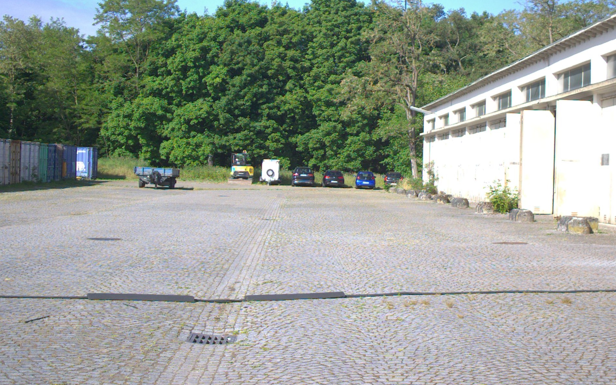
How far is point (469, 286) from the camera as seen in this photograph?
1469 cm

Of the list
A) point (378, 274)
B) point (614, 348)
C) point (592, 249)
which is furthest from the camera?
point (592, 249)

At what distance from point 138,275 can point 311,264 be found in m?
3.64

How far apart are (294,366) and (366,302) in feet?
14.3

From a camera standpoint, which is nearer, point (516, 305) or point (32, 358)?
point (32, 358)

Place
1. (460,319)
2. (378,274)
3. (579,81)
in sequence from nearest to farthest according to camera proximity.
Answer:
(460,319) < (378,274) < (579,81)

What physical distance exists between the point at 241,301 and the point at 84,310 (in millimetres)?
2299

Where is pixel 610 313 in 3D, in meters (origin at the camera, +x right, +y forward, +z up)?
(3.30, 12.06, -1.30)

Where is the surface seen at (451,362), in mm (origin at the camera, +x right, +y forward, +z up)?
(1170, 9021, -1371)

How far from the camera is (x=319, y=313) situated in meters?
12.0

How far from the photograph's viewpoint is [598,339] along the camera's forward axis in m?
10.2

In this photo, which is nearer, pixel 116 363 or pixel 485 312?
pixel 116 363

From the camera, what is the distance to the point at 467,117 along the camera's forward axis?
61.8 metres

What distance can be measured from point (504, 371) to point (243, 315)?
417 centimetres

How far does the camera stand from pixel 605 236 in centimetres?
2573

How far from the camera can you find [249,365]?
9001 millimetres

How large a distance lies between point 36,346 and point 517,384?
4.07 metres

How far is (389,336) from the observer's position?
34.1 ft

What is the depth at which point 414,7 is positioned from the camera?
7600cm

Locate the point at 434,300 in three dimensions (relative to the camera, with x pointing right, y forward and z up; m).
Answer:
(1.51, 13.19, -1.28)

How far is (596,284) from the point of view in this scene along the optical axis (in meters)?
14.8

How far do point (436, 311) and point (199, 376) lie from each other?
4251 millimetres
